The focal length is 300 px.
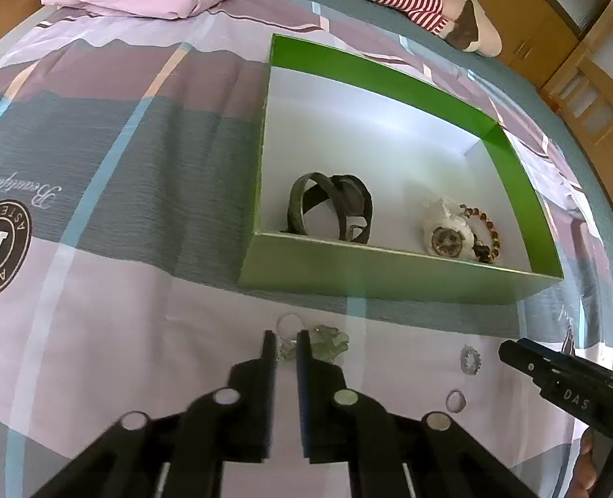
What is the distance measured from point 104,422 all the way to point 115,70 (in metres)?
0.33

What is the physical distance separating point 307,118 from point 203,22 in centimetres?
26.3

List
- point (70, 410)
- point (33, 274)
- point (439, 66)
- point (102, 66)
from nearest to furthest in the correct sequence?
point (70, 410) < point (33, 274) < point (102, 66) < point (439, 66)

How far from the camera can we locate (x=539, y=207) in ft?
0.77

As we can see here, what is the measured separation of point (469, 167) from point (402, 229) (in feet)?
0.59

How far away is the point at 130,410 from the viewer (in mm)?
129

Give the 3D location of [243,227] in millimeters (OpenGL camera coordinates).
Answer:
(-42, 15, -200)

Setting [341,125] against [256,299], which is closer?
[256,299]

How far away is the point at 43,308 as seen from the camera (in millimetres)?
133

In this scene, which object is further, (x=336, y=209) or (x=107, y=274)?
(x=336, y=209)

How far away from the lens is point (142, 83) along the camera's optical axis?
238mm

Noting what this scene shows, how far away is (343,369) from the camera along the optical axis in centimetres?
18.2

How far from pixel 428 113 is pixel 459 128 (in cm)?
4.9

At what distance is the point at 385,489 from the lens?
46 millimetres

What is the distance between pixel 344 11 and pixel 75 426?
779mm

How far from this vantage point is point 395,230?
0.25 metres

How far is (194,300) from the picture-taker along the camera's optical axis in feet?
0.56

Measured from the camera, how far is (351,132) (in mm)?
285

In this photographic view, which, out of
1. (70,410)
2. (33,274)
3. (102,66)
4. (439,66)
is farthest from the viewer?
(439,66)

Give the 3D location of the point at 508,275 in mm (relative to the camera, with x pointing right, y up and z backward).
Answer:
(142, -17, -176)

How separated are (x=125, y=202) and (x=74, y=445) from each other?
0.17 metres

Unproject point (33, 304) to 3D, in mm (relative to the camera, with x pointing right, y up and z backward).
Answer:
(-174, -33, -131)

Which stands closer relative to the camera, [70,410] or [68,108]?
[70,410]
